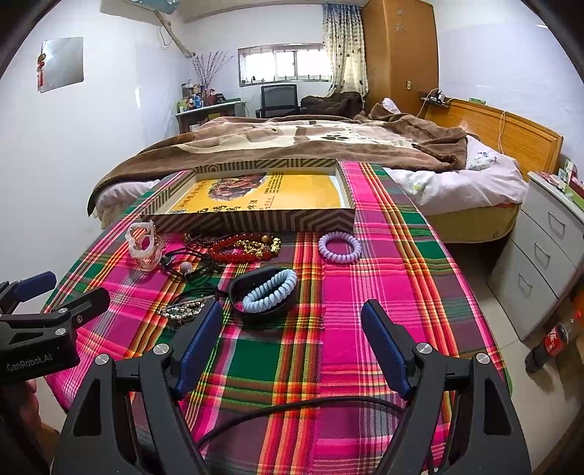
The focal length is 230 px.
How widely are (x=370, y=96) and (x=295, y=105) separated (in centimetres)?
88.5

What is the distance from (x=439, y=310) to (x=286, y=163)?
40.2 cm

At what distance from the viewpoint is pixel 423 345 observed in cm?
7.0

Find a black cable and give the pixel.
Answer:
[292, 406]

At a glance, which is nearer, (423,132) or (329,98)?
(423,132)

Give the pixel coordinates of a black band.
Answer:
(255, 311)

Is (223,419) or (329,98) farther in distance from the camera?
(329,98)

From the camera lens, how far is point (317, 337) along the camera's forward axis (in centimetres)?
17.3

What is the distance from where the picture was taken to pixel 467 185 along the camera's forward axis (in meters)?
0.59

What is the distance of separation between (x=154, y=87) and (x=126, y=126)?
0.64 metres

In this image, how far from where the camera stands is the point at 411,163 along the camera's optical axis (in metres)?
0.71

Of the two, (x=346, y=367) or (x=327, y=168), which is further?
(x=327, y=168)

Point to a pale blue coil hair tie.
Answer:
(270, 291)

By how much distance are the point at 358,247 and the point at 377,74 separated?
2.42m

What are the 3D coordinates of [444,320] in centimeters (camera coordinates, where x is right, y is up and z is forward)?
(14.7, -7.2, 16.9)

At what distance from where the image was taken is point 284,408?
0.13m

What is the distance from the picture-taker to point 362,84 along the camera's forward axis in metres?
2.04

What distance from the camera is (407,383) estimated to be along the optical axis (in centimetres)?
5.9

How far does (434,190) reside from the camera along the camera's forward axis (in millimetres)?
594

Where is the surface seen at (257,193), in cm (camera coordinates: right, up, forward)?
(-5.8, 9.1, 38.9)
